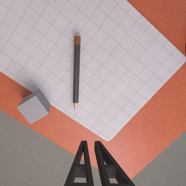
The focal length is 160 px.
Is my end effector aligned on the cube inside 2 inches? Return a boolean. false
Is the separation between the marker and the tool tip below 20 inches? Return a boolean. true
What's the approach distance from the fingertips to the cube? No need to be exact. about 7 inches
